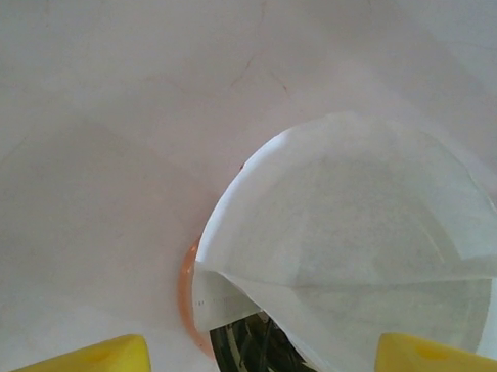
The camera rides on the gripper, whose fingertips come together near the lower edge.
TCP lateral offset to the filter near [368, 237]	44 mm right.
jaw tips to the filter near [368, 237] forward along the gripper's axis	74 mm.
